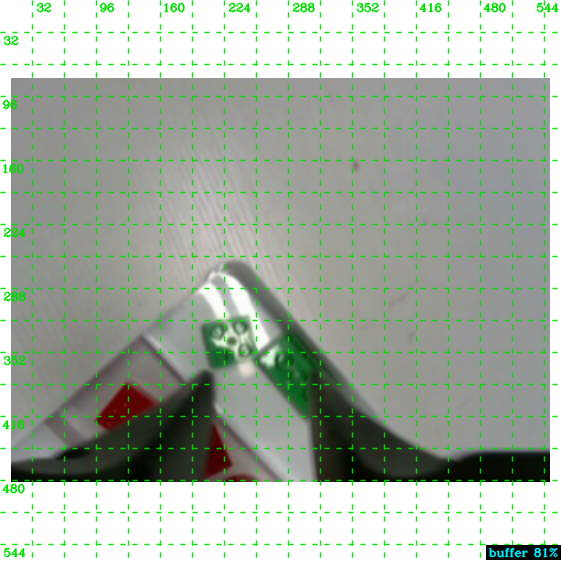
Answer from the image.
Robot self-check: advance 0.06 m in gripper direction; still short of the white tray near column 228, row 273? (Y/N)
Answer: Y
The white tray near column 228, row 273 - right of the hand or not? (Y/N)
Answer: N
